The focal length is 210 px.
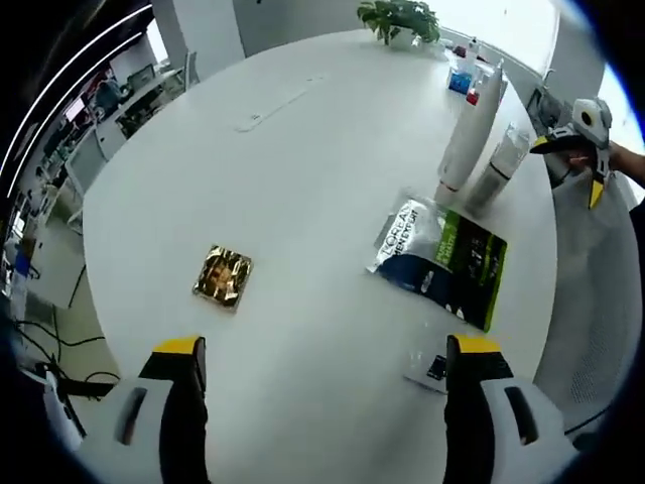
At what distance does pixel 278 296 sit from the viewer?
198 millimetres

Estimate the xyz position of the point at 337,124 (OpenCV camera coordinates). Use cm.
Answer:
(1.7, -19.2, 31.2)

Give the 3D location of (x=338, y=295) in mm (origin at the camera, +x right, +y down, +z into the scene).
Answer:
(11, 51, 195)

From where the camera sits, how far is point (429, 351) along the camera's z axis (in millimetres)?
164

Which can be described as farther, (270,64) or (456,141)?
(270,64)

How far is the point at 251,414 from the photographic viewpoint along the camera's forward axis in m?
0.146

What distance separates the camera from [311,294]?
0.197 m

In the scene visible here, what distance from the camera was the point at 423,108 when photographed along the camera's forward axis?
338 mm

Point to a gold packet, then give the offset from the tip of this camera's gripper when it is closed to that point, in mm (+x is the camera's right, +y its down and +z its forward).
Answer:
[223,276], offset (-109, -12, 84)

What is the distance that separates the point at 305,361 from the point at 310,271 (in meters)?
0.087

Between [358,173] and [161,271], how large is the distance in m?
0.289

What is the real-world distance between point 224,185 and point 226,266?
12.6 cm

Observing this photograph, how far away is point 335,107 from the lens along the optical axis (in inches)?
13.43

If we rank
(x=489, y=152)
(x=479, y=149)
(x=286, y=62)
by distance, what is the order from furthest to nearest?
1. (x=286, y=62)
2. (x=489, y=152)
3. (x=479, y=149)

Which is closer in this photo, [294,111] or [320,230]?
[320,230]

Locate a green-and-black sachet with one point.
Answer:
(443,257)

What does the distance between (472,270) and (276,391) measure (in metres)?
0.233

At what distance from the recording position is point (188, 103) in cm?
47.0

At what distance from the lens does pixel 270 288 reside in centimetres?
20.2
